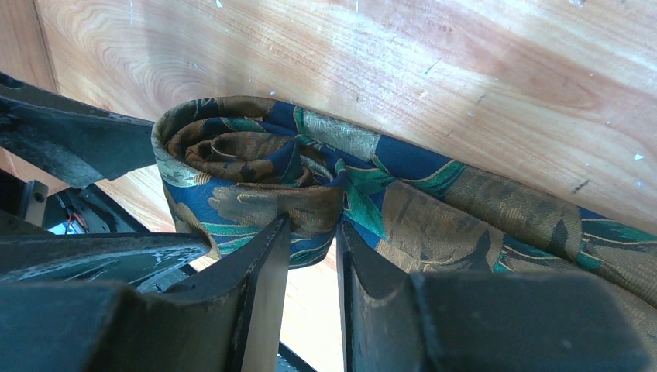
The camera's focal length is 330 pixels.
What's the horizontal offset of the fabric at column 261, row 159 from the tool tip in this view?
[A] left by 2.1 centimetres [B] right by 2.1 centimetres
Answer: [A] left by 2.1 centimetres
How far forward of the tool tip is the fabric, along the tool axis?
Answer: 1.5 centimetres
